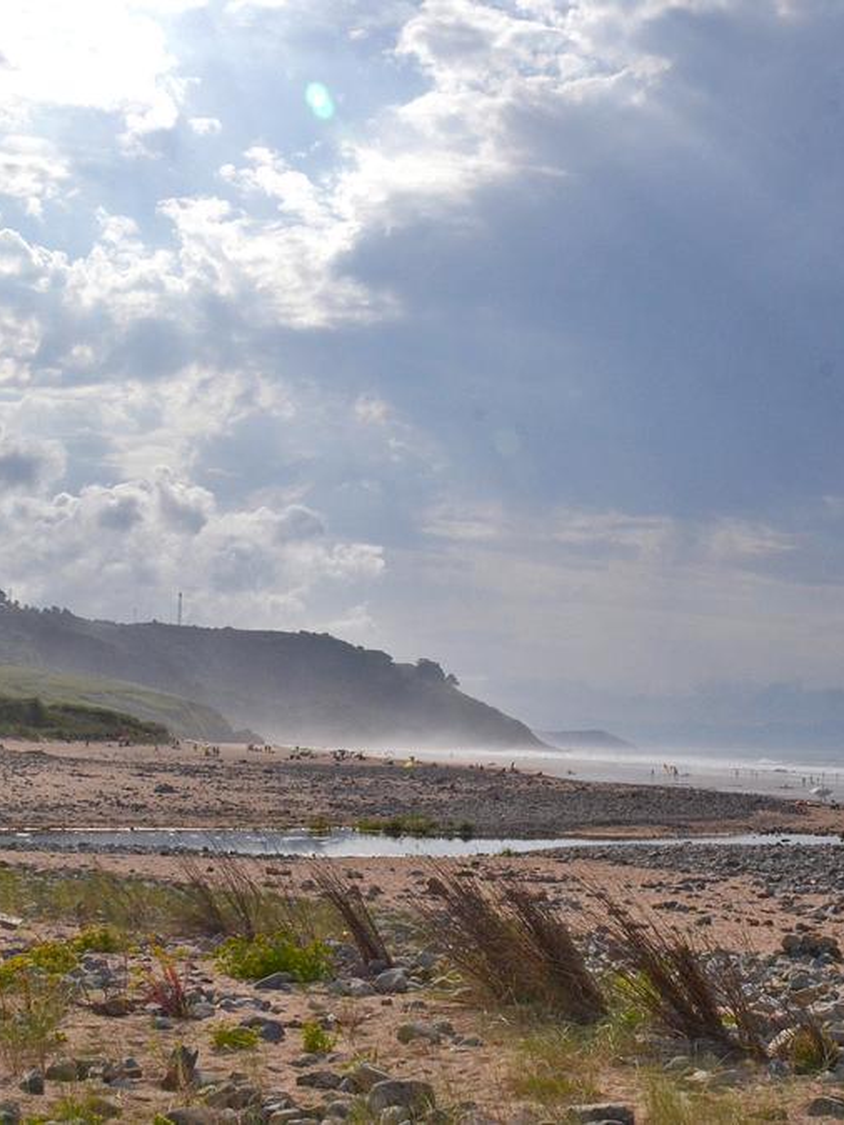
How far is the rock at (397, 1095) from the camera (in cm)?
723.8
